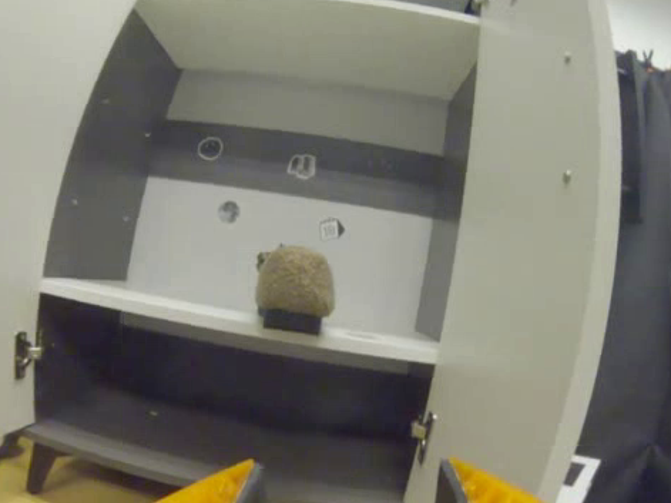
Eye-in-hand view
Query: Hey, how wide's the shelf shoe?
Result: 7.2 cm
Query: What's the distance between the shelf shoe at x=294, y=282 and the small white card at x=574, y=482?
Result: 57.7 cm
